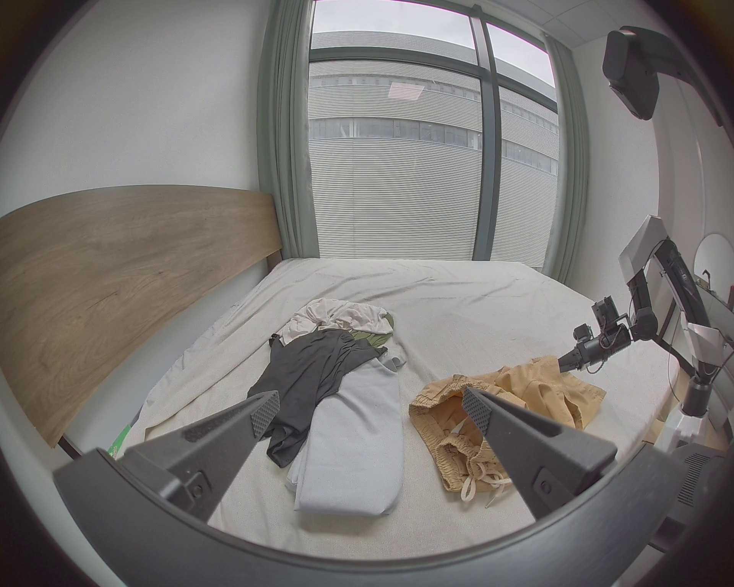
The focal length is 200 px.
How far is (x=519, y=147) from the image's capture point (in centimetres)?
114.3

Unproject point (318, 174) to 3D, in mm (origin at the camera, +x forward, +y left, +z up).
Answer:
(1268, 345, 860)

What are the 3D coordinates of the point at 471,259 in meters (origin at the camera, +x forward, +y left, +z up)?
(1.605, -0.925, 0.306)

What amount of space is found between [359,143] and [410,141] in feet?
1.22

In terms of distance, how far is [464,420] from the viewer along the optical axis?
27.7cm

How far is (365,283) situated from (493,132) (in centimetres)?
154.4

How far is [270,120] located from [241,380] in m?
1.48

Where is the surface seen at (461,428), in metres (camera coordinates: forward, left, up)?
(0.271, -0.158, -0.225)

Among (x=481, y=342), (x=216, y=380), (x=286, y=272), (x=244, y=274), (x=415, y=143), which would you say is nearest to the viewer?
(x=216, y=380)

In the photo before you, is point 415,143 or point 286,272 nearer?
point 286,272

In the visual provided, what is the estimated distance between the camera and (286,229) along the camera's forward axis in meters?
1.28

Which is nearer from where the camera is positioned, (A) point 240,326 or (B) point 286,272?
(A) point 240,326

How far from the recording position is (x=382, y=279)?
999 millimetres

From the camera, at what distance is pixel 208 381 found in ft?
1.21

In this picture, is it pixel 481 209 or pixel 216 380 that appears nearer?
pixel 216 380

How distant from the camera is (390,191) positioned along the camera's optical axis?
1.35 meters

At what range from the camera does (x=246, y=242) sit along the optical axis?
34.78 inches

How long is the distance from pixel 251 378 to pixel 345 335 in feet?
0.86

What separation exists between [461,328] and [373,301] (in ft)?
1.11

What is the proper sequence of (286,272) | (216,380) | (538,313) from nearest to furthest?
(216,380)
(538,313)
(286,272)

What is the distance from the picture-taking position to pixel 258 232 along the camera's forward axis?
1003mm

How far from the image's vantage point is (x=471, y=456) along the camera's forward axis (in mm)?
230

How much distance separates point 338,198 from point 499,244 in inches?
53.75
